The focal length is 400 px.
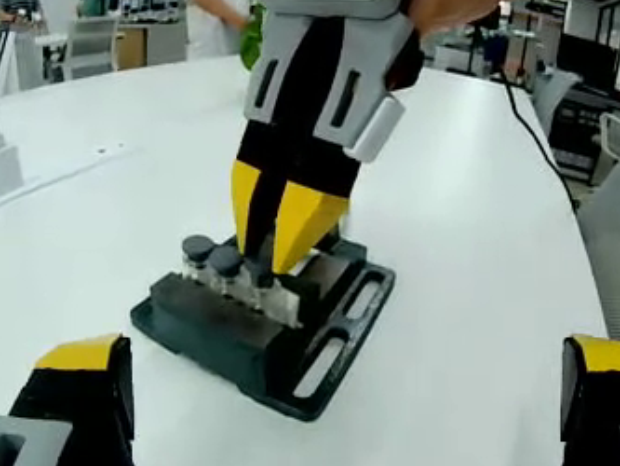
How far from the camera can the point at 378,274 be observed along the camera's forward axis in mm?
311

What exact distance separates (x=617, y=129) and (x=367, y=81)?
2453mm

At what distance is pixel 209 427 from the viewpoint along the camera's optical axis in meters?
0.188

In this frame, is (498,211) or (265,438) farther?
(498,211)

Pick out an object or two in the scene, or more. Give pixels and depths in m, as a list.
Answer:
- vise [289, 347]: 0.212 m

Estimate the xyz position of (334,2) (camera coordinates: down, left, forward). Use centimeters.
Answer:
(-9.9, -0.9, 15.0)

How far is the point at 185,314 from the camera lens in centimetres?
20.6

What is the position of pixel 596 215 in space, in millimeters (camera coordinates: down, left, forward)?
(-9, -352, 394)

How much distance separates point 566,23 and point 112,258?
733.9 cm

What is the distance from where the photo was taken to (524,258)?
0.353 m

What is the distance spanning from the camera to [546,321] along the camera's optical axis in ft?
0.888

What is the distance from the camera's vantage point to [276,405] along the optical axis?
20.1 centimetres

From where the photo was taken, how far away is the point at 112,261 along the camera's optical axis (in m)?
0.298

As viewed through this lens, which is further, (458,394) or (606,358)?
(458,394)

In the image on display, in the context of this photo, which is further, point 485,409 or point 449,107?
point 449,107

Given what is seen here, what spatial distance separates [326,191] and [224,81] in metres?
0.955

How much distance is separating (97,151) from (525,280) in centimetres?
55.2

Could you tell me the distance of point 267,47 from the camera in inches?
7.56
